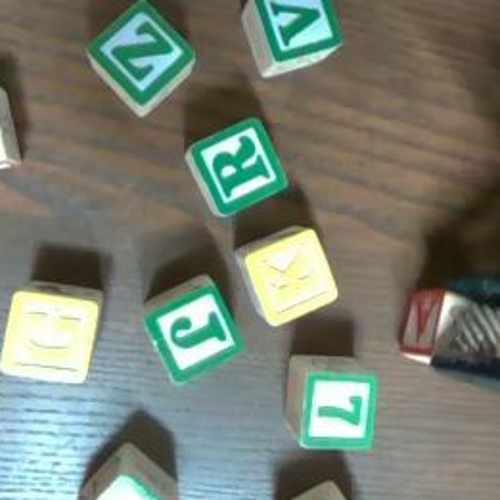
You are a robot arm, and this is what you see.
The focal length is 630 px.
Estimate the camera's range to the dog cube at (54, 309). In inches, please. About 8.8 in from the camera.
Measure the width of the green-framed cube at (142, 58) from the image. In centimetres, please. 3.1 cm or so.
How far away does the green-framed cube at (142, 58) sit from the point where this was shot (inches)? About 9.2 in.
